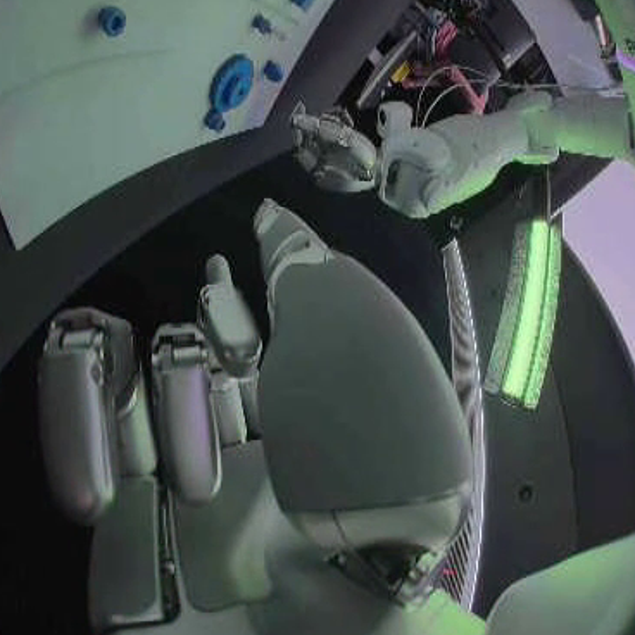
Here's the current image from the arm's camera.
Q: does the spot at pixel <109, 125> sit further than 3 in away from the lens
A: Yes
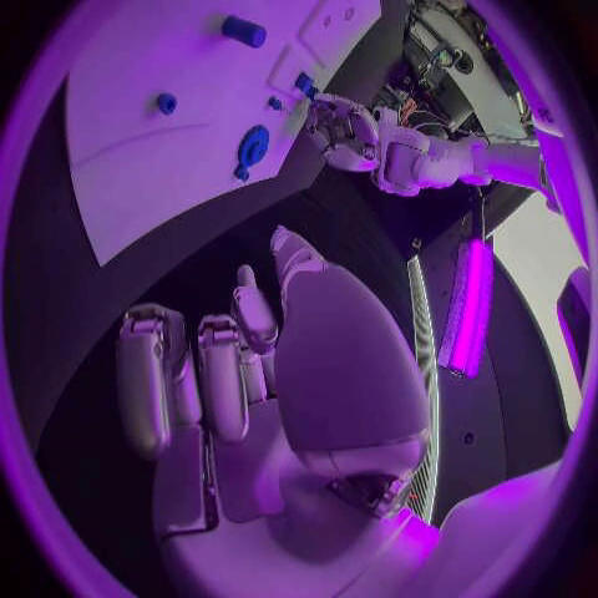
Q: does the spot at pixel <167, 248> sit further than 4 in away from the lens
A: Yes
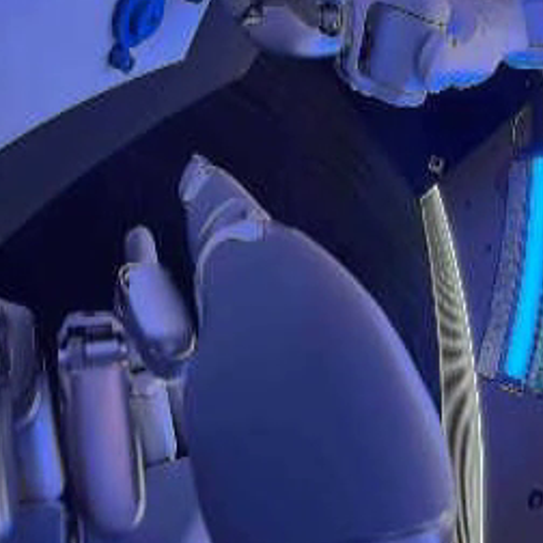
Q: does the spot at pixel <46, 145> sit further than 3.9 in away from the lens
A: Yes
